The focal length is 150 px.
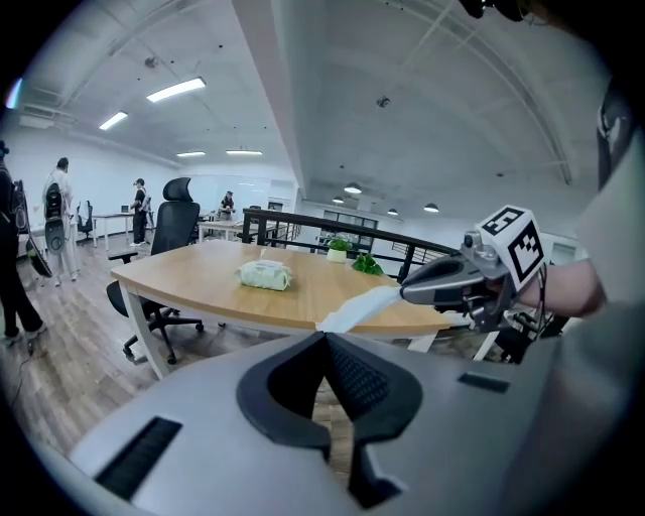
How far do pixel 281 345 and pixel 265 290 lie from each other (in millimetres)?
401

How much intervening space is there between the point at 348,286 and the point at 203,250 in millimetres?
780

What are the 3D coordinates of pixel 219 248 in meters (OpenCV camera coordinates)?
(-0.608, -0.050, 0.811)

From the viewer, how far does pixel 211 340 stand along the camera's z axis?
38.47 inches

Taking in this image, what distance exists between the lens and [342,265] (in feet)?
3.013

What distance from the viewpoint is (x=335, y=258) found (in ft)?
3.220

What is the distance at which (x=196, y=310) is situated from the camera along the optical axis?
0.322 meters

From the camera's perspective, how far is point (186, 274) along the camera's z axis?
1.394ft

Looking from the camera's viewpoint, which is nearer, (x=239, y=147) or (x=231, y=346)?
(x=231, y=346)

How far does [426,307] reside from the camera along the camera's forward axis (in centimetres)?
49.9

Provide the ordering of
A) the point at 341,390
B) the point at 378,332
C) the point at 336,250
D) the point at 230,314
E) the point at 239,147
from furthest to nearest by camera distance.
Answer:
the point at 239,147
the point at 336,250
the point at 378,332
the point at 230,314
the point at 341,390

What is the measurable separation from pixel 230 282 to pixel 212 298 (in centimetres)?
11.0

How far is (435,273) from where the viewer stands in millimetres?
191

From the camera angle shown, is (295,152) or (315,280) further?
(295,152)

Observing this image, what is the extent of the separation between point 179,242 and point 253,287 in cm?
87.6

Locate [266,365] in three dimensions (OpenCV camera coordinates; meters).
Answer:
(-0.026, 0.051, 0.061)

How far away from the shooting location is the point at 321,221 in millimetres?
1224

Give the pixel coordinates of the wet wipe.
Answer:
[359, 310]
